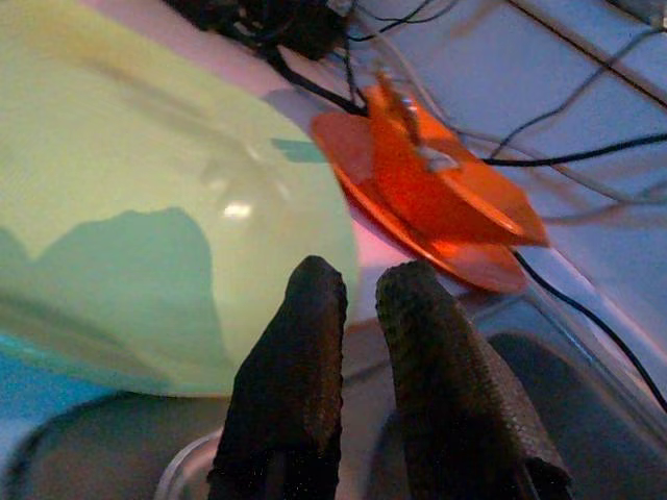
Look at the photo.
Query: Which sits in front relative to the camera, the surface at (151, 214) or the surface at (118, 42)?
Result: The surface at (151, 214)
Query: Tell me which of the plate located at (125, 208) and the surface at (294, 216) is more distant from the lens.
Result: The surface at (294, 216)
Query: Guess how far the surface at (195, 201) is from the lens. (in centimetres)
Result: 17.9 cm
Query: the depth at the surface at (450, 154) in centimetres?
Result: 39.3 cm
Query: Report the depth value at the surface at (500, 304). (in centimetres)
Result: 33.1 cm
Query: In this picture, how far from the camera is the surface at (586, 390) in centimetres?
Result: 34.3 cm
